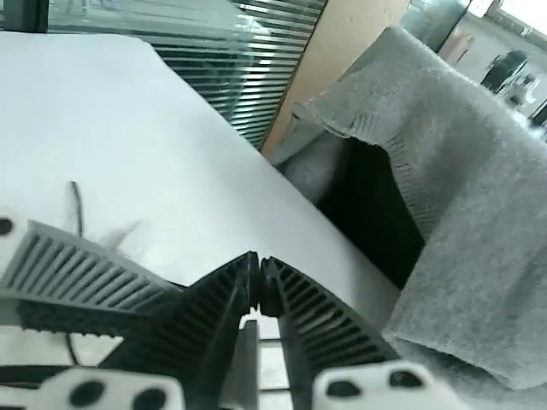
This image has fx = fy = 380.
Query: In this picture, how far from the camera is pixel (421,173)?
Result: ~37.9 cm
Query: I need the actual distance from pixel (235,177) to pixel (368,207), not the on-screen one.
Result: ~17.3 cm
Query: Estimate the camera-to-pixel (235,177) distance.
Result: ~47.1 cm
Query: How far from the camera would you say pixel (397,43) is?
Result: ~38.4 cm
